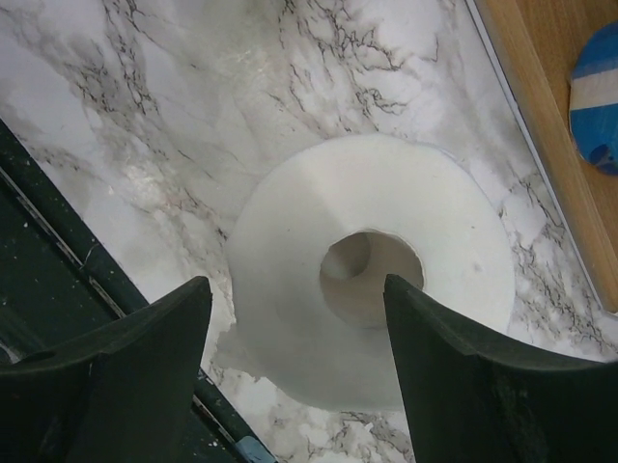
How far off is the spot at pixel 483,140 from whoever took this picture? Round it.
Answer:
I'd say 27 cm.
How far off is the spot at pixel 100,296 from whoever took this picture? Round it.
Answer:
I'd say 25 cm.
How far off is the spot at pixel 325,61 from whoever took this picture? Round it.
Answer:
I'd say 24 cm.
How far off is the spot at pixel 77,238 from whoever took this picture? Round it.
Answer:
I'd say 24 cm.
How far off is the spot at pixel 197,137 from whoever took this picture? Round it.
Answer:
I'd say 24 cm.
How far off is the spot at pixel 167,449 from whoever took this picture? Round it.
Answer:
I'd say 10 cm.
